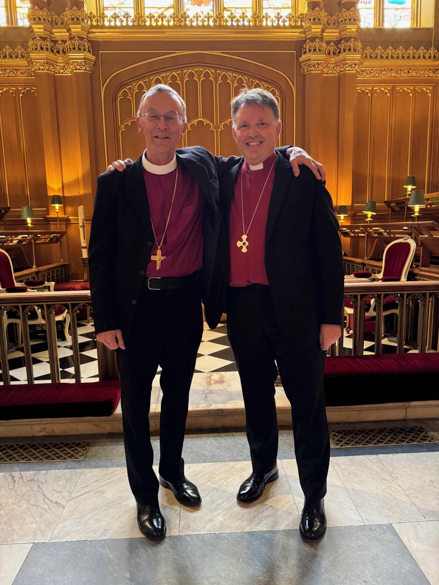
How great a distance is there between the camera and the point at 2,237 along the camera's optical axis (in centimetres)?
657

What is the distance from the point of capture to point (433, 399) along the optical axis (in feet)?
8.68

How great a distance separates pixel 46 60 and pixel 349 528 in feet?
28.8

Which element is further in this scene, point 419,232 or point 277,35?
point 277,35

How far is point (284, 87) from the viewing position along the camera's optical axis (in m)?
8.07

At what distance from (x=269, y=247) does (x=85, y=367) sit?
3.04 meters

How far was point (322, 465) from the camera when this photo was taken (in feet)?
5.58

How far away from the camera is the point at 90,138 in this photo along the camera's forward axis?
793 centimetres

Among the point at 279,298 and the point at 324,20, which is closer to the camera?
the point at 279,298

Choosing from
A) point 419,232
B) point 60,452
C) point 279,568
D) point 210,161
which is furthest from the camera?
point 419,232

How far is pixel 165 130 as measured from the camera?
1.61 m

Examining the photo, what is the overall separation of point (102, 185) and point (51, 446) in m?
1.64

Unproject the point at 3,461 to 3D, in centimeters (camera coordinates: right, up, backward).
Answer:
(-119, -94, -227)

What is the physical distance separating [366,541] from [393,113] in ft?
30.5

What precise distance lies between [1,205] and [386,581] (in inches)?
365

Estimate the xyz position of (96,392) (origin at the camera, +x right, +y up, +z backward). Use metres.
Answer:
(-0.76, -0.62, -2.55)

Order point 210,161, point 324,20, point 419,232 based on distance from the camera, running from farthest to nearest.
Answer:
point 324,20 > point 419,232 > point 210,161

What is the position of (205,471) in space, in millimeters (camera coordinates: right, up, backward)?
(-72, -931, -2129)

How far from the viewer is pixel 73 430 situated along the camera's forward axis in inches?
100

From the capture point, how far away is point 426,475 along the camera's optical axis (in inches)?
80.1

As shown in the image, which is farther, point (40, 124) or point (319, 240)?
point (40, 124)

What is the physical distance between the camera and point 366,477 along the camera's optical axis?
203 cm

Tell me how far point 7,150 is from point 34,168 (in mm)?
641
